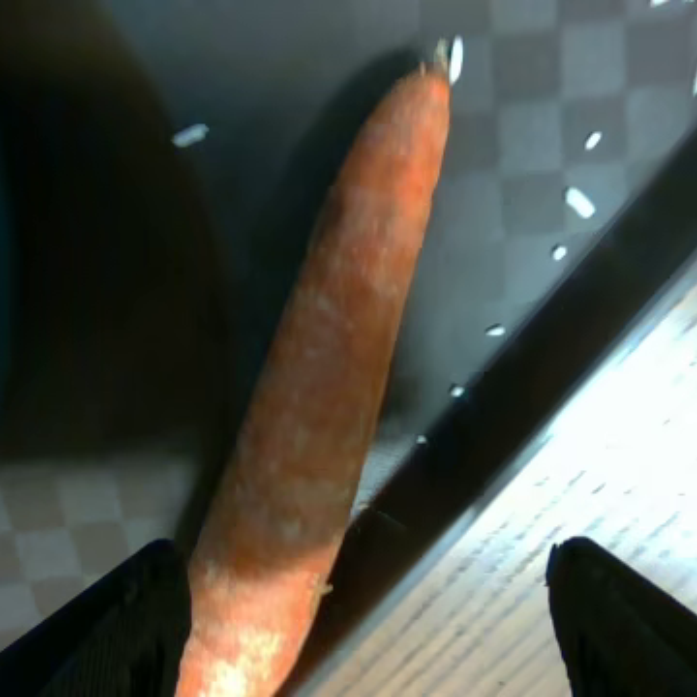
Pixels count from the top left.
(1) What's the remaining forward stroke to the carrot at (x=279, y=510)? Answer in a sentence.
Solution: The approach-axis offset between the TCP and the carrot is 0.6 inches.
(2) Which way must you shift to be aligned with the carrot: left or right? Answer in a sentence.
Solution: The side of the gripper that the carrot is on is the left.
